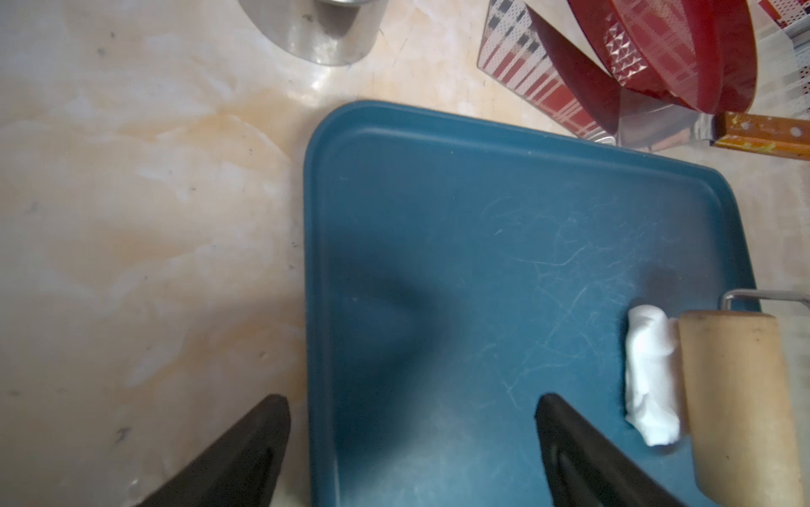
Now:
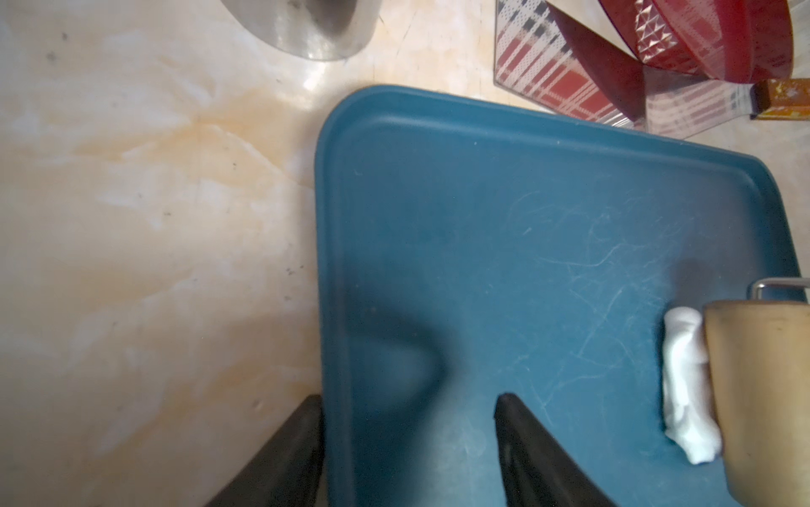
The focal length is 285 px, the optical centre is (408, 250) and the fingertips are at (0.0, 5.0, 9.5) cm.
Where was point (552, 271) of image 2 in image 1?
[520, 269]
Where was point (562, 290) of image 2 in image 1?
[529, 286]
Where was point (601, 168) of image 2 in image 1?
[570, 177]
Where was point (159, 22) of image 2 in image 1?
[192, 26]
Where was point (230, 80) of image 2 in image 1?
[249, 78]
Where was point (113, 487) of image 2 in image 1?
[141, 413]
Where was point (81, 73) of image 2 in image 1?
[126, 66]
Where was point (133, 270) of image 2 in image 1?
[162, 234]
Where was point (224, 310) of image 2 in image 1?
[237, 273]
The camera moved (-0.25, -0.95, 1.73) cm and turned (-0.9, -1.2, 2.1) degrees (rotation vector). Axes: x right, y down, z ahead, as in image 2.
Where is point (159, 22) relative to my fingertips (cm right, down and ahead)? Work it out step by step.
Match in image 1: (192, 26)
Lens distortion: small
With the camera's turn undone = (192, 26) rotated by (0.9, 1.2, -2.1) degrees = (191, 30)
Parallax in x = 191 - 159 = 32 px
Pixels from centre = 191 - 408 = -217 px
Depth = (focal length × move right - pixels from centre × move ahead) / parallax = (285 × (-0.25) - (-217) × 1.73) / 32 = (-71.25 - (-375.41)) / 32 = 304.16 / 32 = 9.5 cm
Right of the camera ≈ -8.4 cm
Down from the camera ≈ -7.1 cm
Offset = (right, down, depth) - fingertips = (-8.4, -7.1, 9.5) - (0.0, 5.0, 9.5) = (-8.4, -12.1, 0.0) cm
Between the fingers? no
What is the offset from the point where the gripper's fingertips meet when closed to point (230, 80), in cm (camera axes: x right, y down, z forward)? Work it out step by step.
Match in image 1: (249, 78)
Lens distortion: small
With the camera's turn undone = (249, 78) rotated by (0.9, 1.2, -2.1) degrees = (249, 80)
Parallax in x = 249 - 230 = 19 px
Pixels from centre = 249 - 408 = -159 px
Depth = (focal length × move right - pixels from centre × move ahead) / parallax = (285 × (-0.25) - (-159) × 1.73) / 19 = (-71.25 - (-275.07)) / 19 = 203.82 / 19 = 10.7 cm
Right of the camera ≈ -6.7 cm
Down from the camera ≈ -6.0 cm
Offset = (right, down, depth) - fingertips = (-6.7, -6.0, 10.7) - (0.0, 5.0, 9.5) = (-6.7, -11.0, 1.2) cm
Between the fingers? no
